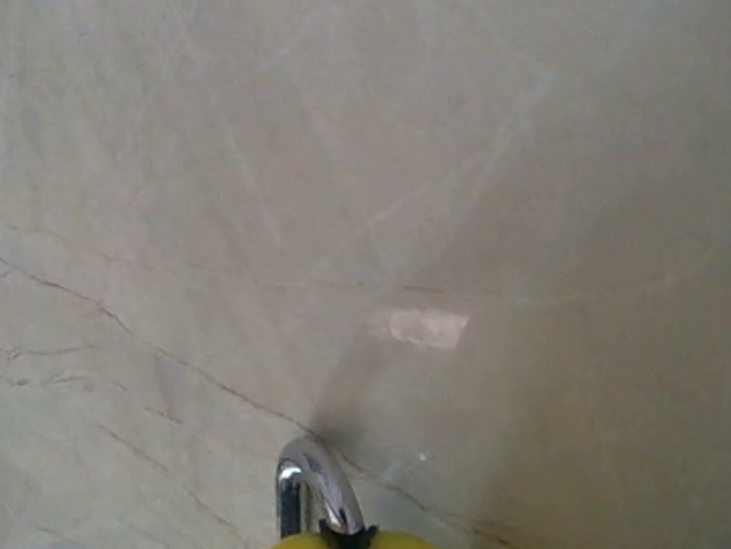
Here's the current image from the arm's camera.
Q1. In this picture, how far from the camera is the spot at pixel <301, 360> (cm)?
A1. 9.6 centimeters

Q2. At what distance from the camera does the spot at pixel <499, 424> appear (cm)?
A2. 8.3 centimeters

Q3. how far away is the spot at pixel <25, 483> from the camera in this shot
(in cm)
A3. 15.0 centimeters

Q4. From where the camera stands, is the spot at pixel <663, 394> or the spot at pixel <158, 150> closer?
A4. The spot at pixel <663, 394>

